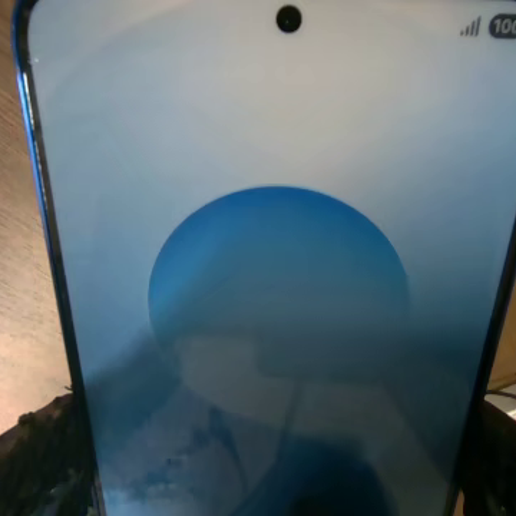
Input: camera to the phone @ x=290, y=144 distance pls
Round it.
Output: Close to 0.07 m.
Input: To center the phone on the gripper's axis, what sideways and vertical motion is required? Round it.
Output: That's 0.00 m right and 0.06 m up.
